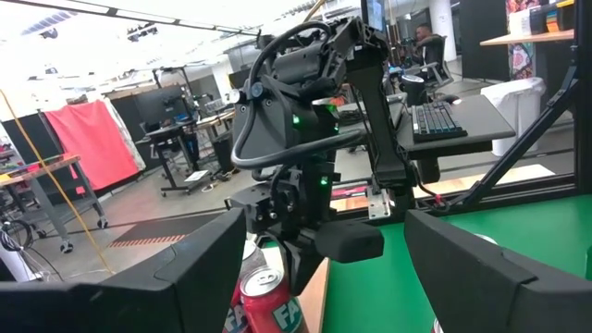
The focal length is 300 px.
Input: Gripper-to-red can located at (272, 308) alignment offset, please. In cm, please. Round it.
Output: Move 4 cm to the left and 20 cm down.
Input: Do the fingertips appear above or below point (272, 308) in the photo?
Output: In the photo, the fingertips are above point (272, 308).
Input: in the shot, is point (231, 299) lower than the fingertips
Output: Yes.
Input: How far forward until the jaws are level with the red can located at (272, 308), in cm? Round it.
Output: Roughly 16 cm.
